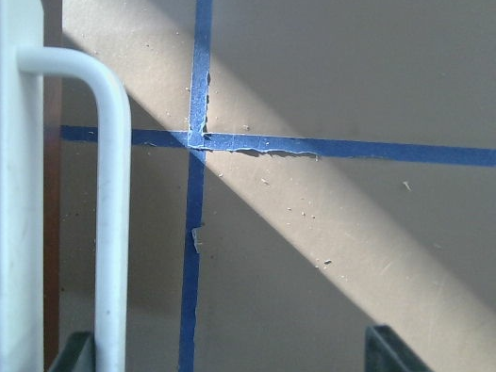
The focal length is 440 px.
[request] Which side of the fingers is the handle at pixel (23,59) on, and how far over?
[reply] Should be 2.4 in to the left.
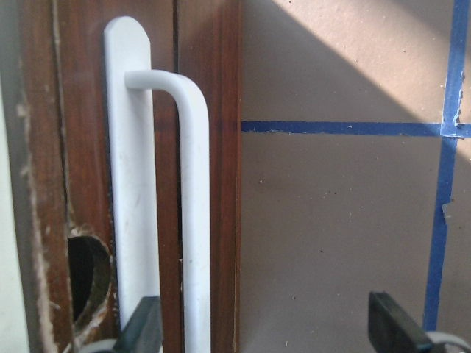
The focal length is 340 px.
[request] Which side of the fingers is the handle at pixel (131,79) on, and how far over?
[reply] Should be 2.2 in to the left.
